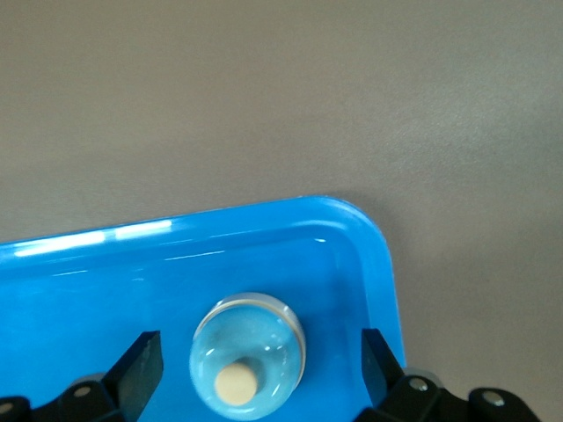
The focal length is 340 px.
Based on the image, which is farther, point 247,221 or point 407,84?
point 407,84

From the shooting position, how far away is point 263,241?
0.192 meters

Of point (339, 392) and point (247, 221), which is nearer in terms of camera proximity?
point (247, 221)

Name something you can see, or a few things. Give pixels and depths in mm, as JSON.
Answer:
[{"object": "light blue bell", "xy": [248, 367], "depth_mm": 159}]

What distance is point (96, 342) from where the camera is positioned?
0.208 metres

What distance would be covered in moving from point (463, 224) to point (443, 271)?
0.028 metres

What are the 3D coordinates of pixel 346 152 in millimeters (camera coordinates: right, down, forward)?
(35, -34, 193)

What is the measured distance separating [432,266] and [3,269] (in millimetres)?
234

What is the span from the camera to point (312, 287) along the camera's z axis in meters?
0.195

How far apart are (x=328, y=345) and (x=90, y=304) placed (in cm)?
14.6

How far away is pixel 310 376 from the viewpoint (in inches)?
7.80

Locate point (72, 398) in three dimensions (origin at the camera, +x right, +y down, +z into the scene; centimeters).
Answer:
(-6.2, 5.5, 10.0)

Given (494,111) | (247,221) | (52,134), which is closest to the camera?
(247,221)

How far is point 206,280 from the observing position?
0.200m

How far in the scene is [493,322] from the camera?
0.627 ft

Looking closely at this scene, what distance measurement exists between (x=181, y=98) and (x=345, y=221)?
0.120 metres

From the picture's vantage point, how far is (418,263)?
19.3 cm

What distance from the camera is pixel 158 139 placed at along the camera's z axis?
0.660 feet
